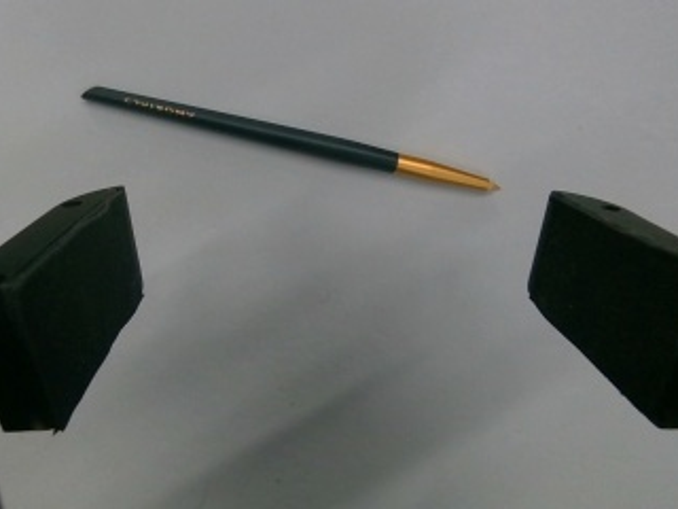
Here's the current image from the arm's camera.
Prompt: Please determine whether point x=636, y=353 is closer to the camera than point x=289, y=295.
Response: yes

Prompt: What's the distance to point x=34, y=367 from the camera position, in cm?
Response: 6.1 centimeters

Prompt: Where along the depth axis is point x=15, y=32, counting from the camera, in cm?
Response: 14.4 centimeters

Prompt: Tell me the distance from the viewpoint to point x=486, y=312. (Unit: cm)
Response: 17.7 centimeters

